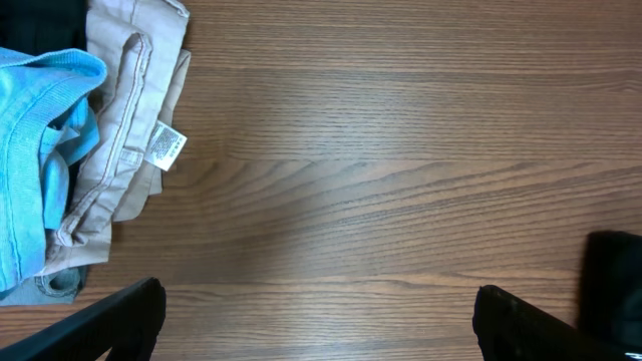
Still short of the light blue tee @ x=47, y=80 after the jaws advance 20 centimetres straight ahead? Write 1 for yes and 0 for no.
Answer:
0
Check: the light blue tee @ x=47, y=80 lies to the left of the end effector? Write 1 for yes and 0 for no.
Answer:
1
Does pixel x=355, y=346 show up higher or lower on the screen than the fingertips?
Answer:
lower
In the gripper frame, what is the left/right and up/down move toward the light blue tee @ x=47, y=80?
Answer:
15.6 centimetres left, 4.3 centimetres up
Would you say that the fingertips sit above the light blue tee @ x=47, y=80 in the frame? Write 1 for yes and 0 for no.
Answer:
0
